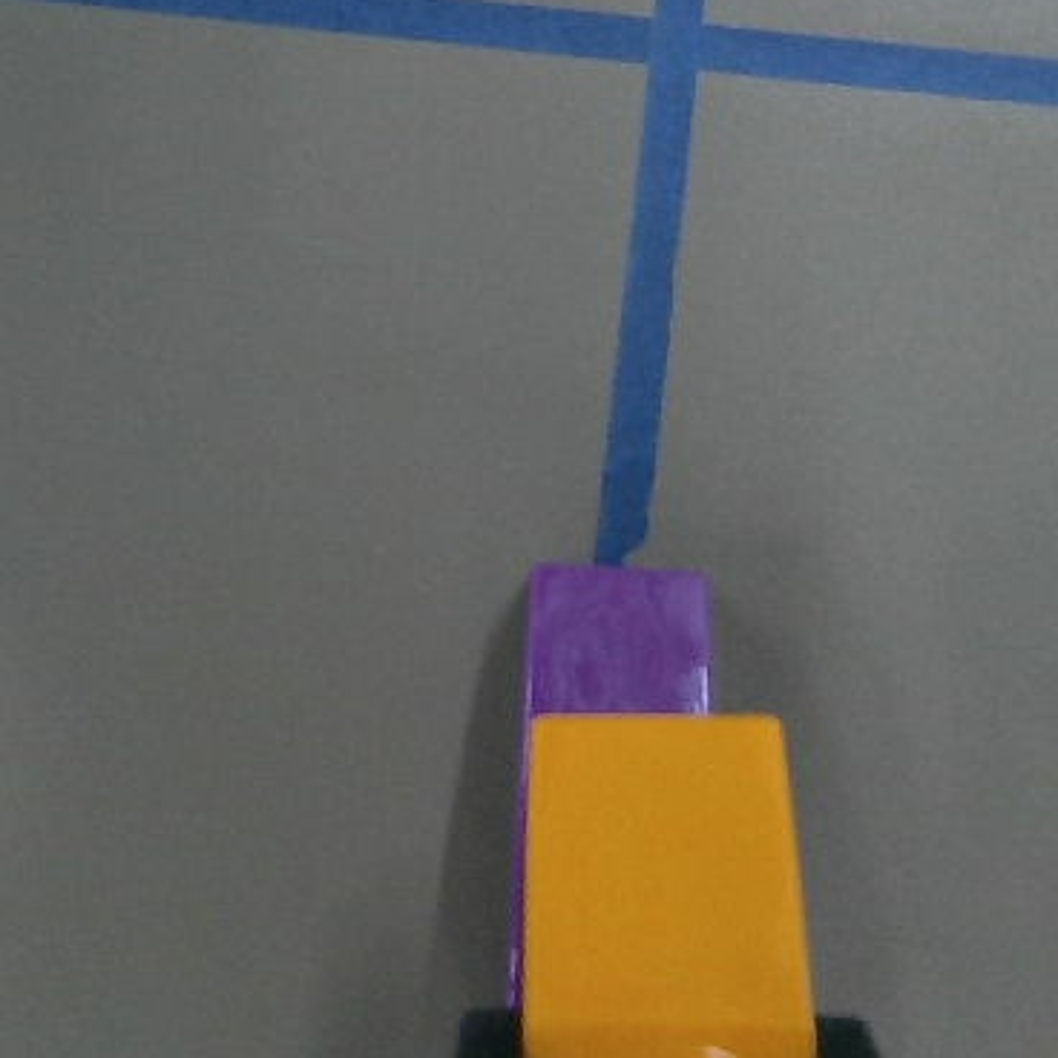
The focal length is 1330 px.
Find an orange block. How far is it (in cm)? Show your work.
Pixel: (662, 863)
Edge pixels: (527, 889), (800, 889)
Span in the image = 800 - 527 = 273 px
Real span ≈ 3.3 cm
Distance from the camera = focal length × real span / span in the image = 1330 × 3.3 / 273 = 16.1 cm
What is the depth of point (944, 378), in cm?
25.6
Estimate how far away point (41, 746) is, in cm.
24.5
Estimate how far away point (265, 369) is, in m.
0.257
